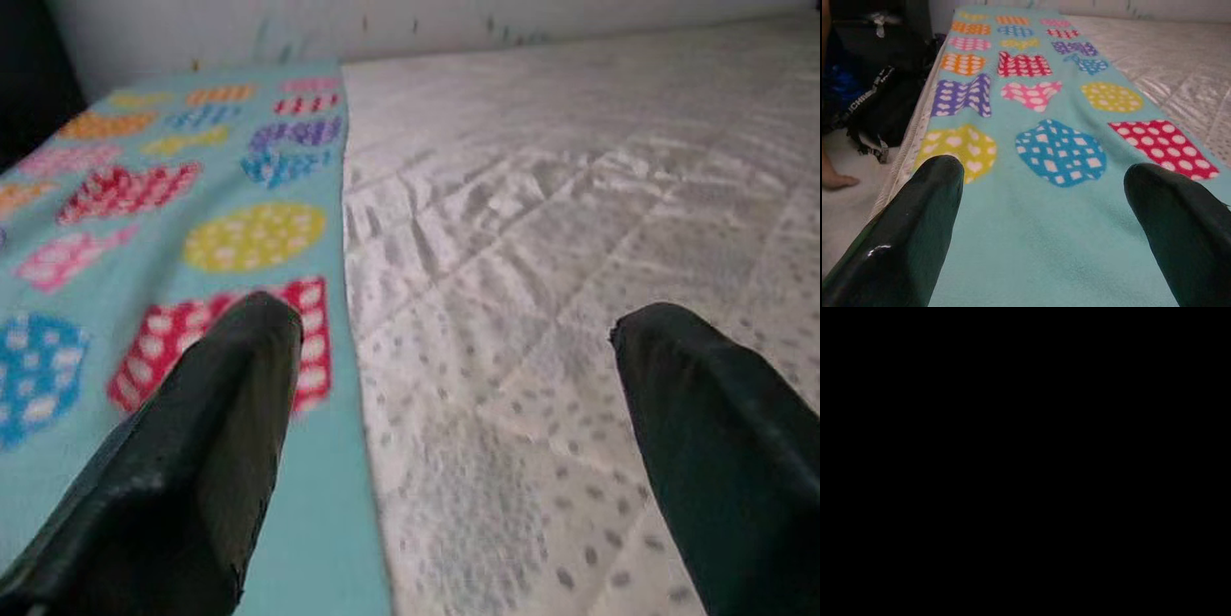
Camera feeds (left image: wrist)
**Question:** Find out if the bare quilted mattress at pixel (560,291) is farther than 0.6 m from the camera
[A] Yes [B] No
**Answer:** B

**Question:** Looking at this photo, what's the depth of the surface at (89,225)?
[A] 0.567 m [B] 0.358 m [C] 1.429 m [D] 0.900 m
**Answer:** A

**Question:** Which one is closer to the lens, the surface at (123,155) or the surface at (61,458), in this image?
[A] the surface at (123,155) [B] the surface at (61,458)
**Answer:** B

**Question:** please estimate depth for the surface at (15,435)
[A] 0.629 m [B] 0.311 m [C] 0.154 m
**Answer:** B

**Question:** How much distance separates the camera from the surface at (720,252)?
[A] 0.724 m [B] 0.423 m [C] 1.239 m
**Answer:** B

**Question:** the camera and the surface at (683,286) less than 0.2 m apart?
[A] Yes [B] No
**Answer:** B

